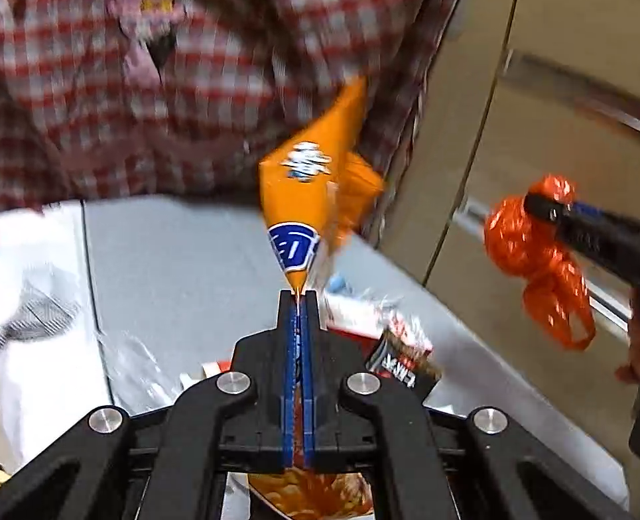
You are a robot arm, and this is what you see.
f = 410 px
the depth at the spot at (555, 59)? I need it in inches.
approximately 12.7 in

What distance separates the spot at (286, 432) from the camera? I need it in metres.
approximately 0.075 m

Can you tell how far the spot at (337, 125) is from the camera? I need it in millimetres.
approximately 170 mm

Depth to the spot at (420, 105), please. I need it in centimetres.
approximately 46.6 cm

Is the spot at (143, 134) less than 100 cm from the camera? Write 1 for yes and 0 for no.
1

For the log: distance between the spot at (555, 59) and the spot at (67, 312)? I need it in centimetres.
approximately 54.5 cm

